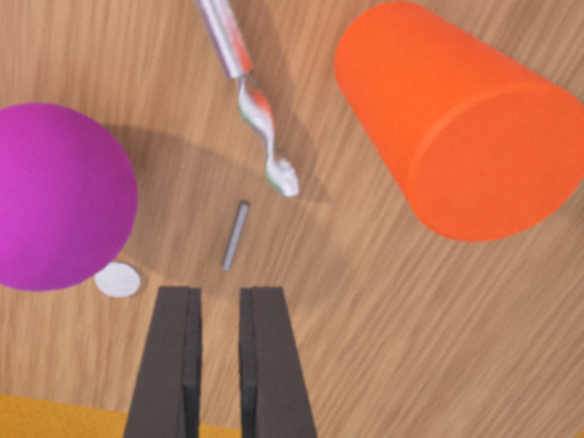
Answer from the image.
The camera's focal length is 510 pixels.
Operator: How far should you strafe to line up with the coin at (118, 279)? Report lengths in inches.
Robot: Probably 1.6 in left.
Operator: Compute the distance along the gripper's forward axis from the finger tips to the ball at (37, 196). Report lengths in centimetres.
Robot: 3.9 cm from the fingertips.
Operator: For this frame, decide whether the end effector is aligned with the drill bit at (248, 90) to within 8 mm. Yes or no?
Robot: No.
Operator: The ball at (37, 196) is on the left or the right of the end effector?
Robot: For the ball at (37, 196), it's left.
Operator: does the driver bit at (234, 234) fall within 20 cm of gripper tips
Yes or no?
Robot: Yes.
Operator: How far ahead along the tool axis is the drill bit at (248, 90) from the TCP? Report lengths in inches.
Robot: Estimated 3.3 in.
